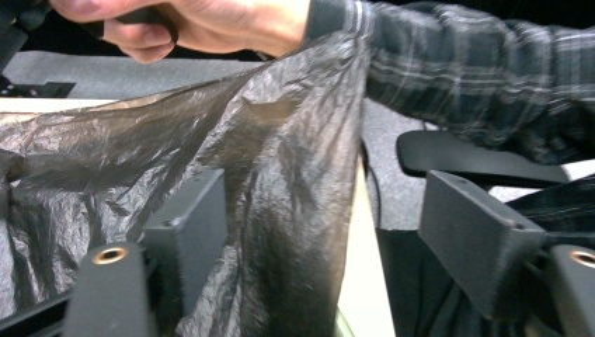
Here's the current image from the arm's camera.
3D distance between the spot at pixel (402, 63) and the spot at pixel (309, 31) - 3.3 in
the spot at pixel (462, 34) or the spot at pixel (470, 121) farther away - the spot at pixel (470, 121)
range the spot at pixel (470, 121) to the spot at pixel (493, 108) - 0.8 in
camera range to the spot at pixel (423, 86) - 10.5 in
